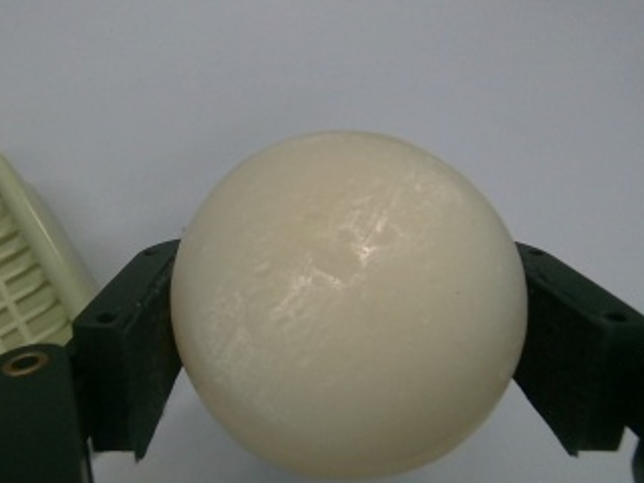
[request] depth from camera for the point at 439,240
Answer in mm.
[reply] Roughly 72 millimetres.
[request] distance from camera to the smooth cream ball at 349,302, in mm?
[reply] Roughly 67 millimetres.
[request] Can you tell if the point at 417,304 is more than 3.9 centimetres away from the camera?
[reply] Yes.
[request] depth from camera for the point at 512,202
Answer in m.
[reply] Roughly 0.213 metres.
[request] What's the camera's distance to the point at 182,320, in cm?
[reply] Roughly 7.2 centimetres.
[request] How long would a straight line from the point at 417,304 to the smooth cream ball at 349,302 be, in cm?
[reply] Roughly 1.0 centimetres.
